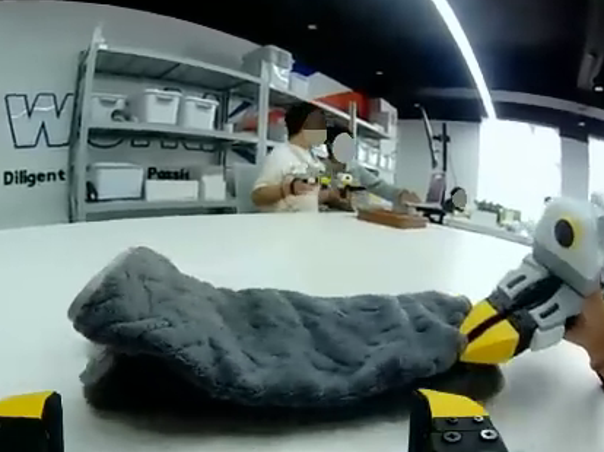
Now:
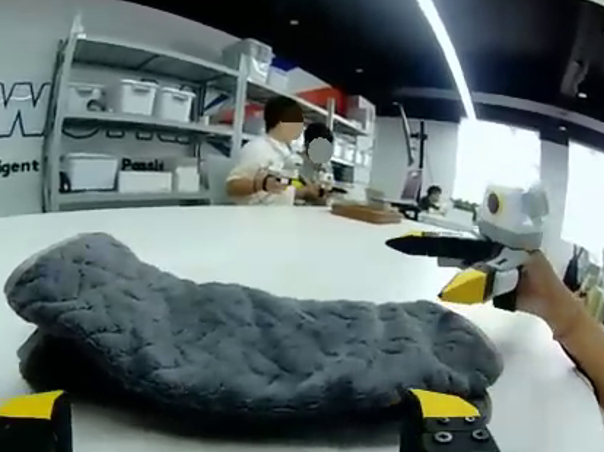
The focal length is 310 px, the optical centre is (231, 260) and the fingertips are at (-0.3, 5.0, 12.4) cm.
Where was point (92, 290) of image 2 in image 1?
[161, 306]
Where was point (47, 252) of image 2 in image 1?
[111, 271]
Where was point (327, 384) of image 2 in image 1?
[378, 369]
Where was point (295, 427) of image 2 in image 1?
[345, 415]
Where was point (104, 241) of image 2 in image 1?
[151, 255]
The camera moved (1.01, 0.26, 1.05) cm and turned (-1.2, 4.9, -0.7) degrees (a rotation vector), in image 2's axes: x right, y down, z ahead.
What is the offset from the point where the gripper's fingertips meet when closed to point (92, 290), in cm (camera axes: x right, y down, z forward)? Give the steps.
Same point in image 1: (161, 306)
Lens distortion: too large to triangulate
Depth ≈ 16.4 cm
Right of the camera ≈ -8.0 cm
Down from the camera ≈ 1.7 cm
From the fingertips = (right, down, depth) - fingertips = (-8.0, 1.7, 16.4) - (-0.3, 5.0, 12.4) = (-7.7, -3.3, 4.0) cm
Between the fingers? no
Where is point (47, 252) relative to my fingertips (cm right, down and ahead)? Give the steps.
Same point in image 1: (111, 271)
Lens distortion: too large to triangulate
Depth ≈ 16.1 cm
Right of the camera ≈ -11.0 cm
Down from the camera ≈ -0.5 cm
From the fingertips = (right, down, depth) - fingertips = (-11.0, -0.5, 16.1) - (-0.3, 5.0, 12.4) = (-10.7, -5.5, 3.7) cm
Between the fingers? no
